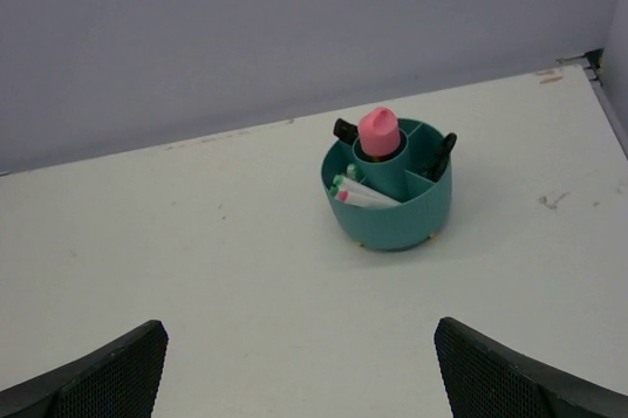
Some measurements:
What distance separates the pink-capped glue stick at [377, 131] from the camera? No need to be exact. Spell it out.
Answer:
Four hundred seventy-six millimetres.
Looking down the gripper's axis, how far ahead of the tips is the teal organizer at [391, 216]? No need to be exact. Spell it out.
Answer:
Two hundred seventy-four millimetres.
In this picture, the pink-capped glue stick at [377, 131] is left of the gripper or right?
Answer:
Right.
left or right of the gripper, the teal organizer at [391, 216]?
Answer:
Right.
